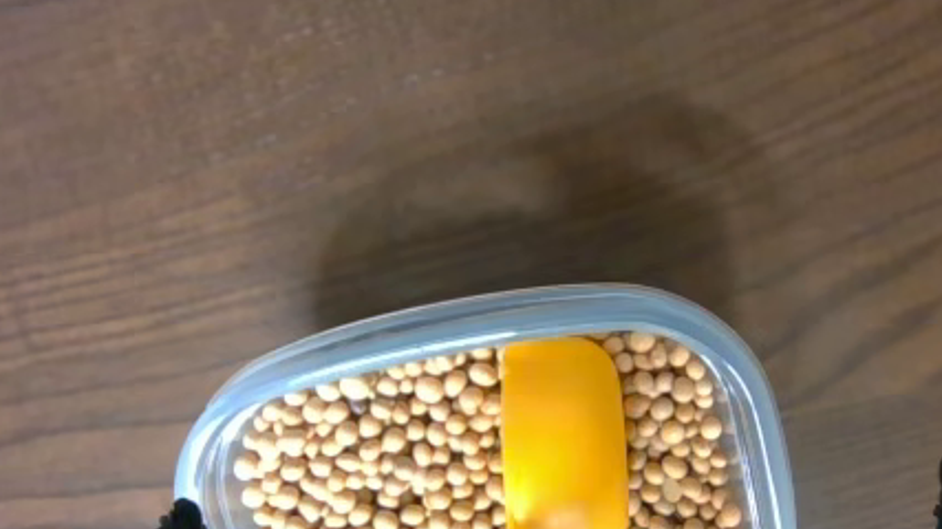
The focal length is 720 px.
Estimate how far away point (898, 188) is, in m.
0.244
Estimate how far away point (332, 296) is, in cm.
25.4
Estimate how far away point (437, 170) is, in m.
0.245
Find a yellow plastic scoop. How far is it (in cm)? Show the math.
Location: (561, 417)
Opposite edges: (509, 517), (626, 512)
Span in pixels = √((626 − 509)² + (517 − 512)²) = 117 px
Physical span ≈ 3.0 cm
Depth = focal length × physical span / span in pixels = 720 × 3.0 / 117 = 18.5 cm
